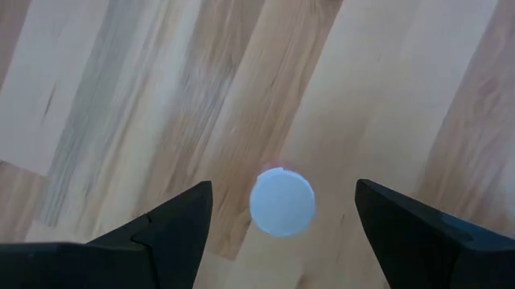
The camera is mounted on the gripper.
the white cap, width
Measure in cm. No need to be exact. 3
